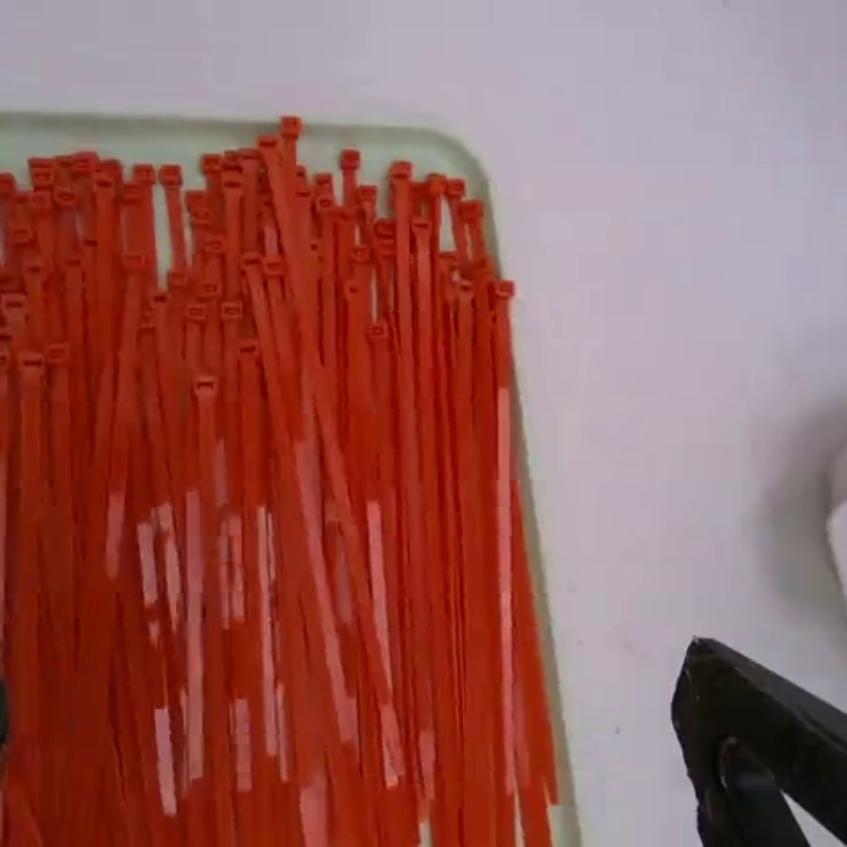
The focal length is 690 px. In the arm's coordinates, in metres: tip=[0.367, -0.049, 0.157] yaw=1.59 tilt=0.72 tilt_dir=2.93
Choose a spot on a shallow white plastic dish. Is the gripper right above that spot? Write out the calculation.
Shallow white plastic dish: pixel (4, 136)
Going straight down, the gripper lands at: (251, 629)
Offset right in the picture ~ -0.108 m
Offset up in the picture ~ 0.200 m
Picture right, in the arm's axes = (cos(yaw), sin(yaw)) = (cos(1.59), sin(1.59)) = (-0.019, 1.000)
Picture up, in the arm's axes = (-sin(yaw), cos(yaw)) = (-1.000, -0.019)
Move = offset right * picture right + offset up * picture up = -0.108 * (-0.019, 1.000) + 0.200 * (-1.000, -0.019) = (-0.198, -0.112) m
Goal = tip + move = (0.367, -0.049) + (-0.198, -0.112) = (0.169, -0.161) m
Length of the move = sqrt((-0.198)**2 + (-0.112)**2) = 0.227 m
Lined up (within 0.02 m)? 0.227 >= 0.02, so no
